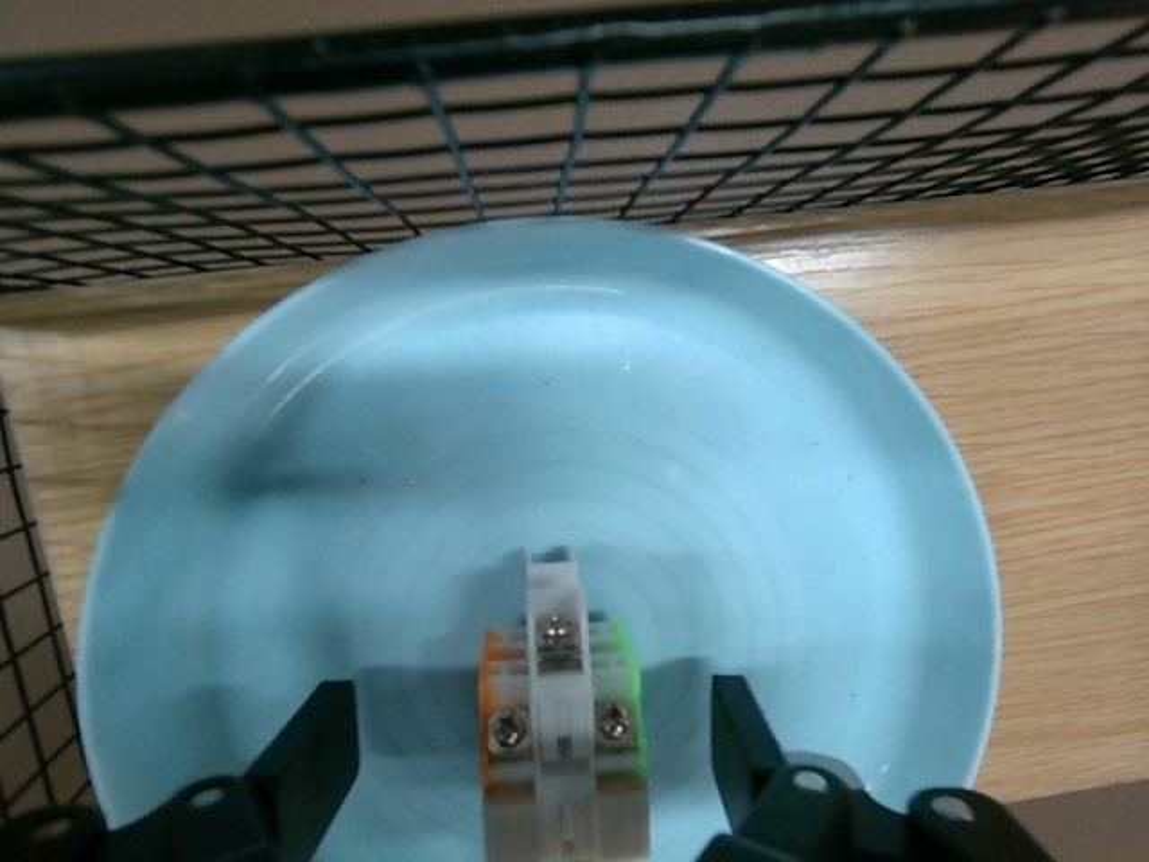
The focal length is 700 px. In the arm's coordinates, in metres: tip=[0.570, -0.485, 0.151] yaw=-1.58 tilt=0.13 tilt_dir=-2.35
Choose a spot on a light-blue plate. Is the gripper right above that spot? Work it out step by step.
Light-blue plate: at (623, 394)
Where the gripper would land: (536, 702)
Offset right in the image ≈ 0.020 m
Offset up in the image ≈ 0.073 m
Image right, in the arm's axes = (cos(yaw), sin(yaw)) = (cos(-1.58), sin(-1.58)) = (-0.009, -1.000)
Image up, in the arm's axes = (-sin(yaw), cos(yaw)) = (1.000, -0.009)
Move = offset right × image right + offset up × image up = 0.020 × (-0.009, -1.000) + 0.073 × (1.000, -0.009) = (0.073, -0.021) m
Goal = tip + move = (0.570, -0.485) + (0.073, -0.021) = (0.643, -0.506) m
Length of the move = √(0.073² + (-0.021)²) = 0.076 m
Lined up (within 0.02 m)? 0.076 ≥ 0.02, so no
